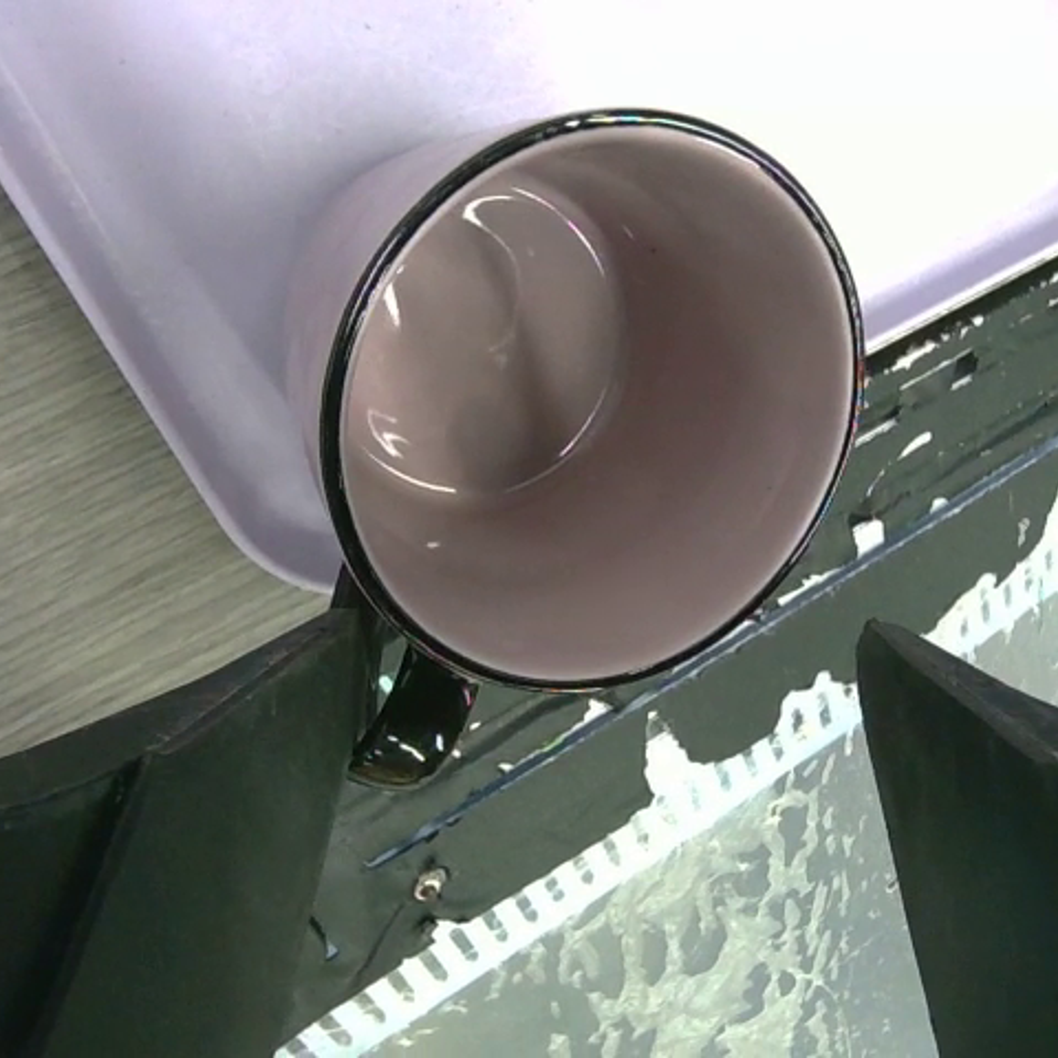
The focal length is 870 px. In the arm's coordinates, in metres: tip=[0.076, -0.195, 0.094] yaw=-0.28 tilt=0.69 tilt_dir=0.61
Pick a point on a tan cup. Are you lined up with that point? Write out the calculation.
Tan cup: pixel (574, 329)
Where the gripper would land if lowered vertically: (585, 609)
Error right in the image ≈ 0.025 m
Error up in the image ≈ 0.041 m
Image right, in the arm's axes = (cos(yaw), sin(yaw)) = (cos(-0.28), sin(-0.28)) = (0.961, -0.276)
Image up, in the arm's axes = (-sin(yaw), cos(yaw)) = (0.276, 0.961)
Move = error right × image right + error up × image up = 0.025 × (0.961, -0.276) + 0.041 × (0.276, 0.961) = (0.035, 0.033) m
Target = tip + move = (0.076, -0.195) + (0.035, 0.033) = (0.111, -0.162) m
Distance to move = √(0.035² + 0.033²) = 0.048 m
Lined up (within 0.02 m)? 0.048 ≥ 0.02, so no
